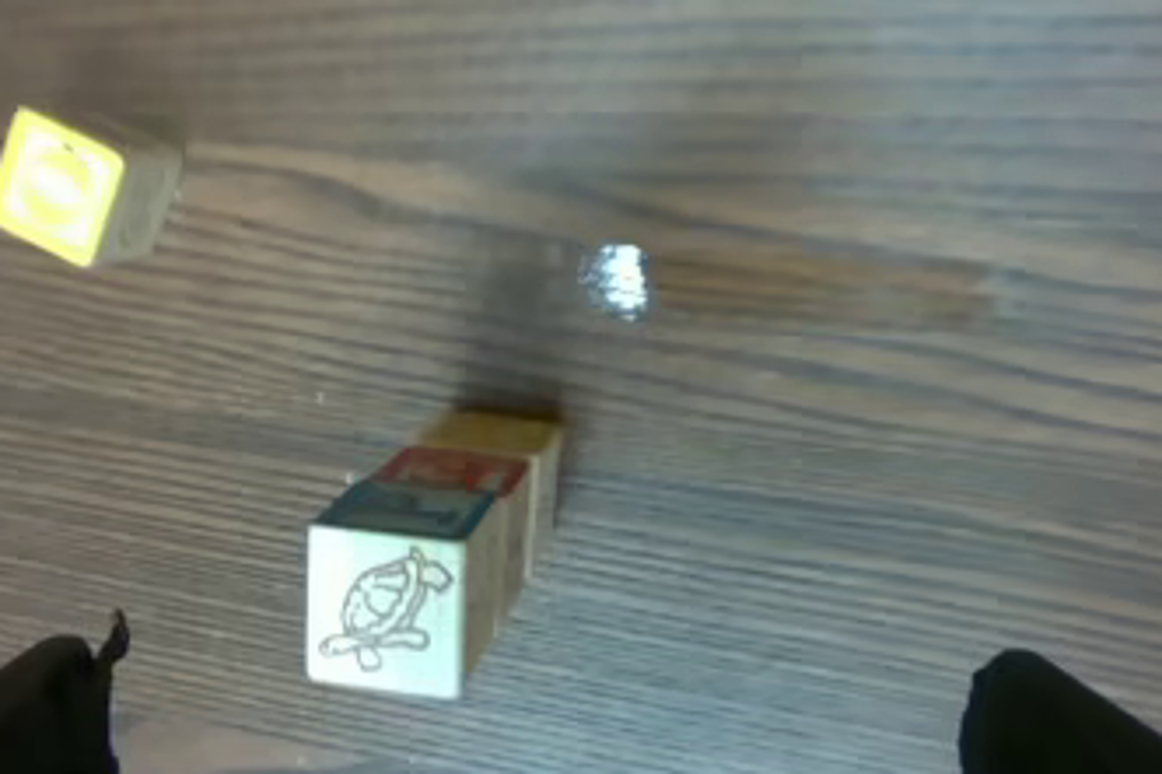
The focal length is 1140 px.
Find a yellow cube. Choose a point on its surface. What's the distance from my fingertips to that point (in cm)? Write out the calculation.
Where the fingertips would meet: pixel (564, 706), depth: about 9.5 cm
Yellow cube: pixel (75, 183), depth: about 27.1 cm
Ahead = object depth - fingertip depth = 27.1 - 9.5 = 17.6 cm
Right of the fingertips: about -11.8 cm
Down from the fingertips: about -6.0 cm
Distance = sqrt(ahead^2 + right^2 + down^2) = sqrt(17.6^2 + (-11.8)^2 + (-6.0)^2) = 22.0 cm
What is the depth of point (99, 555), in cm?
31.9
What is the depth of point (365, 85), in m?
0.286
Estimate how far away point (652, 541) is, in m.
0.289
